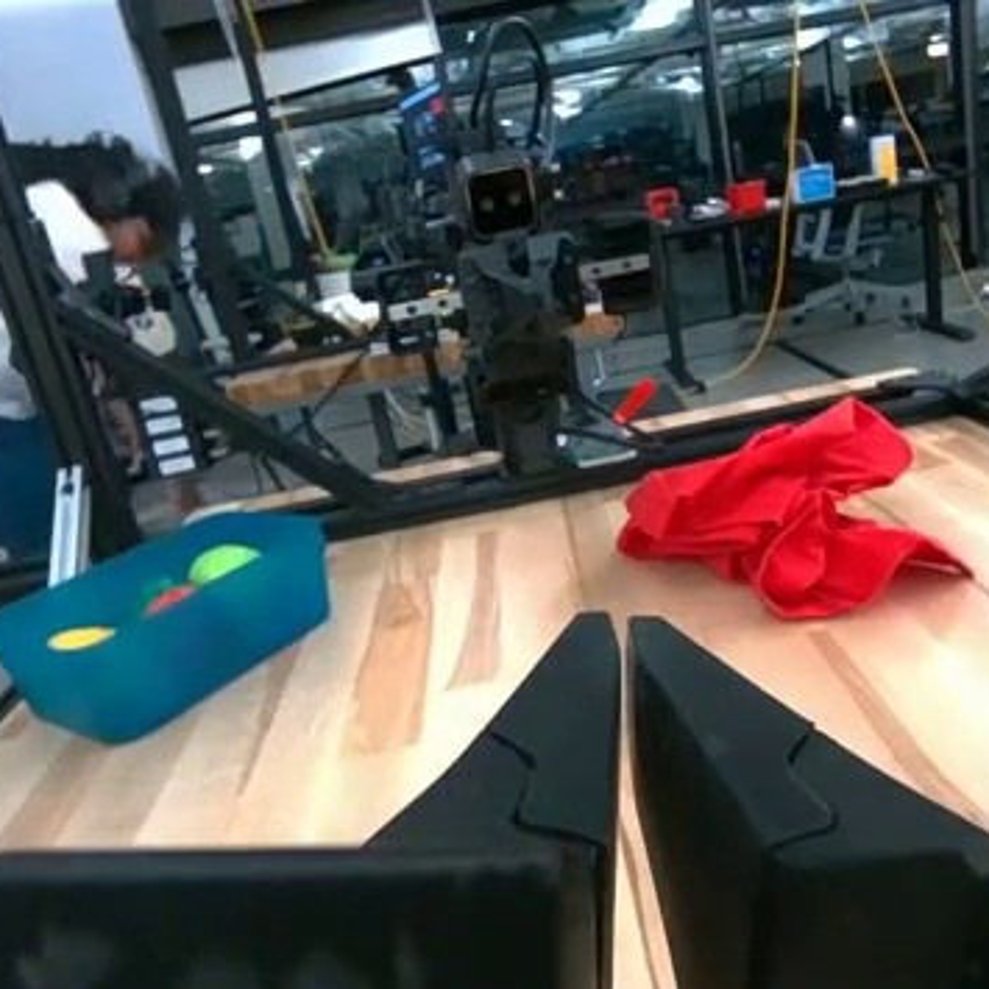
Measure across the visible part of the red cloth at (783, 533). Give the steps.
Physical span ≈ 10.8 cm
Edges: (750, 444), (815, 616)
Span in pixels = √((815 − 750)² + (616 − 444)²) = 184 px
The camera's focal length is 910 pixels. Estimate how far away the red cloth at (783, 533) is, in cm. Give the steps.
Depth = focal length × physical span / span in pixels = 910 × 10.8 / 184 = 53.4 cm
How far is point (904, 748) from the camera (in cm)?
38.1
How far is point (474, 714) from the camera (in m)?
0.47
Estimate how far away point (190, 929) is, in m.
0.04
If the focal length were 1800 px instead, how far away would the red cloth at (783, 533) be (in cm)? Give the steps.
Depth = focal length × physical span / span in pixels = 1800 × 10.8 / 184 = 105.7 cm
